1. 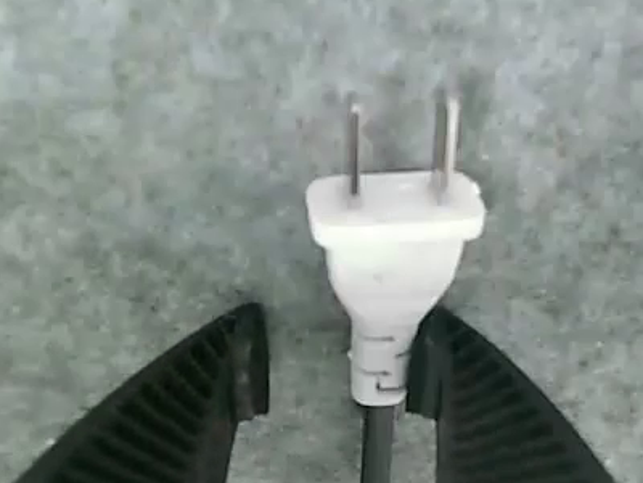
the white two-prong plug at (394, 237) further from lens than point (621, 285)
No

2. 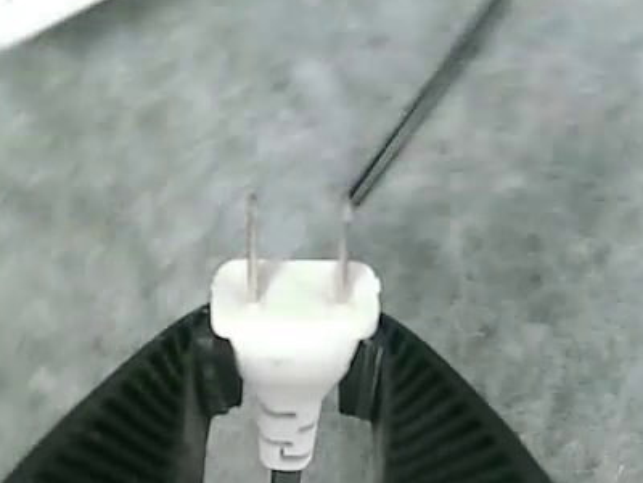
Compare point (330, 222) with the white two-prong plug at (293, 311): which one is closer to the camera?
The white two-prong plug at (293, 311)

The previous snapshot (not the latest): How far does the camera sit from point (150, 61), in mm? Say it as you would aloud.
One hundred millimetres

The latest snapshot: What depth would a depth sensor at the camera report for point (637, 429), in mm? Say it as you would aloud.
Two hundred seven millimetres

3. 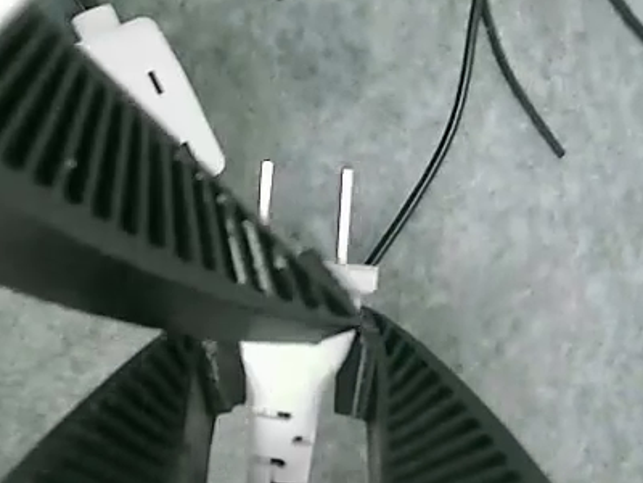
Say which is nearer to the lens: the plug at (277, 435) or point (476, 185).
The plug at (277, 435)

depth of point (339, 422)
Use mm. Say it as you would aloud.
Two hundred fifty-seven millimetres

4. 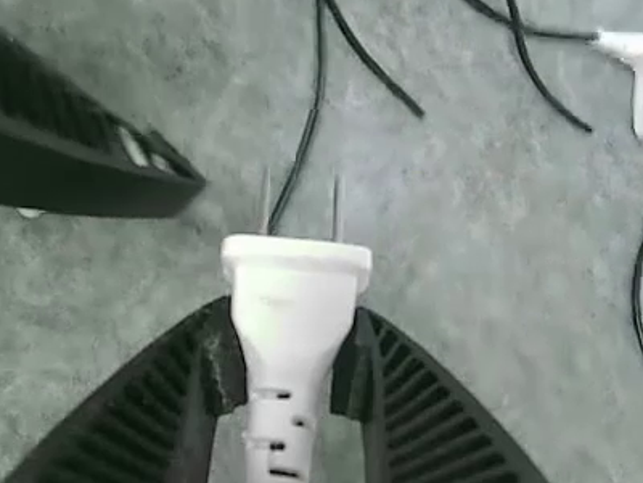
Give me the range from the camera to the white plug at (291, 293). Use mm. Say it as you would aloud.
One hundred fourteen millimetres

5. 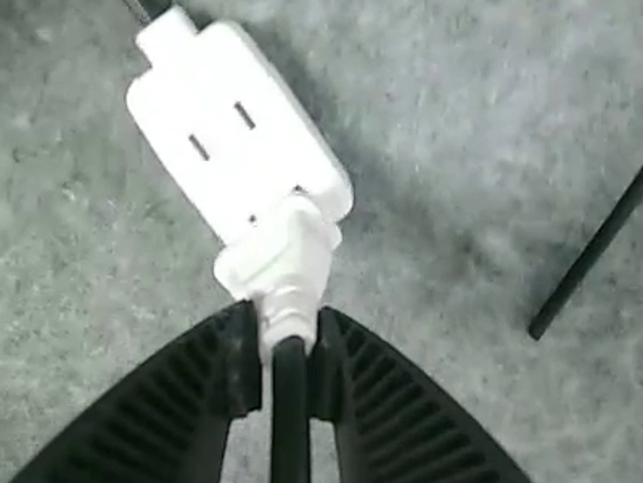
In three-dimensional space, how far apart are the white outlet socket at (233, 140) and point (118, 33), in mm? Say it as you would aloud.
Thirty-eight millimetres

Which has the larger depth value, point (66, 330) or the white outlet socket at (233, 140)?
Point (66, 330)

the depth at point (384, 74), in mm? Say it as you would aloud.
One hundred sixty-eight millimetres

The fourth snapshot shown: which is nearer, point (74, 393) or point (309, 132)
Point (74, 393)

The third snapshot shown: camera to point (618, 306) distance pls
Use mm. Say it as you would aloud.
Two hundred ninety-six millimetres

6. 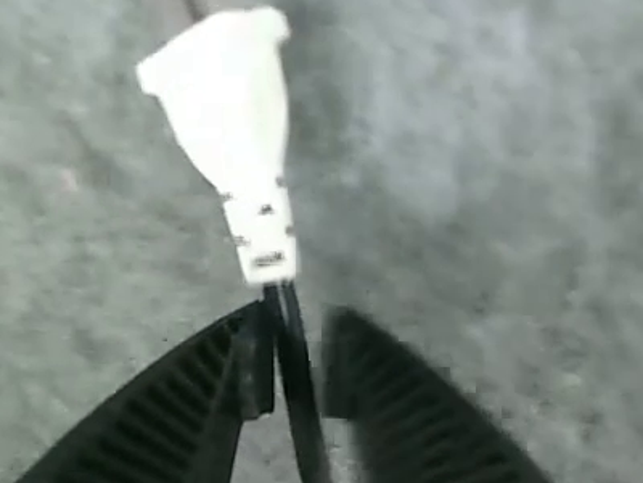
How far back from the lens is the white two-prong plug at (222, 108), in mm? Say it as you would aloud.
One hundred five millimetres

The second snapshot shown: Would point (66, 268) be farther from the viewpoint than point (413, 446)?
Yes

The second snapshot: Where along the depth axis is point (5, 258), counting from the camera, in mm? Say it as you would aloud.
One hundred fifty-five millimetres

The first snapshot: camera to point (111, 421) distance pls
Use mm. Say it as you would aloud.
Ninety-five millimetres

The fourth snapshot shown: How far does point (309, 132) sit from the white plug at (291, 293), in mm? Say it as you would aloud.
One hundred seventy-five millimetres

